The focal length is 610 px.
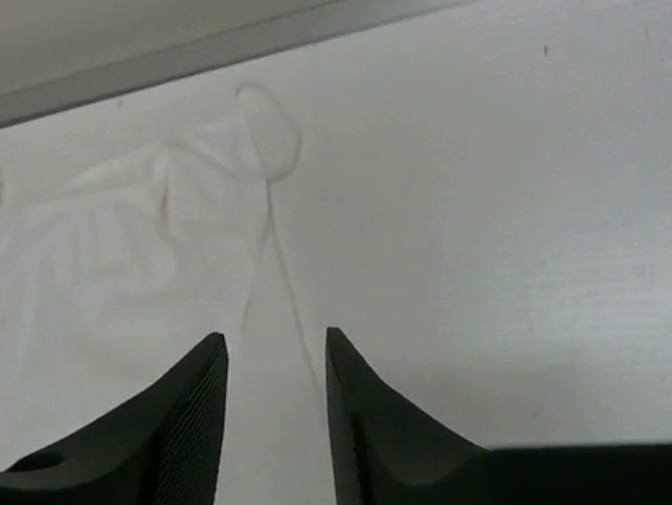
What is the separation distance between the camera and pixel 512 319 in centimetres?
28.4

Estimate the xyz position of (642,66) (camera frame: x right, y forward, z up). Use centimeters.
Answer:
(13.8, 28.4, 8.4)

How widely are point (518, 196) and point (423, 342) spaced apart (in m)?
0.083

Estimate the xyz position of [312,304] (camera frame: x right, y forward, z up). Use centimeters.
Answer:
(-1.2, 31.5, -2.7)

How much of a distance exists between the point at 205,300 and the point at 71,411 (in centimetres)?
11.2

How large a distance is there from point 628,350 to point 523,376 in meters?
0.045

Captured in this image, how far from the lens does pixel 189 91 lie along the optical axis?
361 mm

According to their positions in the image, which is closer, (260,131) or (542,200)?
(542,200)

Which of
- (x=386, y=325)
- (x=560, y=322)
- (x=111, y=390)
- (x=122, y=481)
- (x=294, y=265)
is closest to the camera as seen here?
(x=122, y=481)

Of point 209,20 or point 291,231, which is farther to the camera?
point 209,20

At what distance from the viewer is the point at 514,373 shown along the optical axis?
28.0 cm

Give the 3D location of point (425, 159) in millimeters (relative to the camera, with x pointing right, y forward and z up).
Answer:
(44, 309, 47)

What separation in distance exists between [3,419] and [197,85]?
0.800 feet

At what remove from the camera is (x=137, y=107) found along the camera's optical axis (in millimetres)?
372

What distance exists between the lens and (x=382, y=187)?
31.4 cm

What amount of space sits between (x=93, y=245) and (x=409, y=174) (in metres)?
0.199

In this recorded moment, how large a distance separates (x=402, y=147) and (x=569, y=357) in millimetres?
129

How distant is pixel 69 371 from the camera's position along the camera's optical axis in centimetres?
35.8

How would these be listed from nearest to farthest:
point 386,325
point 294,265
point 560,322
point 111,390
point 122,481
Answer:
point 122,481 < point 560,322 < point 386,325 < point 294,265 < point 111,390

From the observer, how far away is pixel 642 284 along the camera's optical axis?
0.885 feet

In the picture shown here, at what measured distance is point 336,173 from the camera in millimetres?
323

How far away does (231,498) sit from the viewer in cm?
31.3

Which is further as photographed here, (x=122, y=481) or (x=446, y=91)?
(x=446, y=91)
